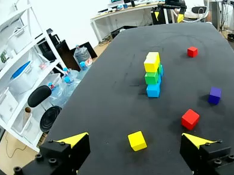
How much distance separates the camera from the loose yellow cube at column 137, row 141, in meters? 0.244 meters.
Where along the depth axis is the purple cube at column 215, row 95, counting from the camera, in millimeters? 239 millimeters.
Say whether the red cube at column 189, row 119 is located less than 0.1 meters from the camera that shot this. No.
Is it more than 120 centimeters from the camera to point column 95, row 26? Yes.
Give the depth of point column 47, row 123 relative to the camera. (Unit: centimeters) 107.1 centimeters.
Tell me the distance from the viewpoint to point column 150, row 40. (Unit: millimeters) 633 millimeters.
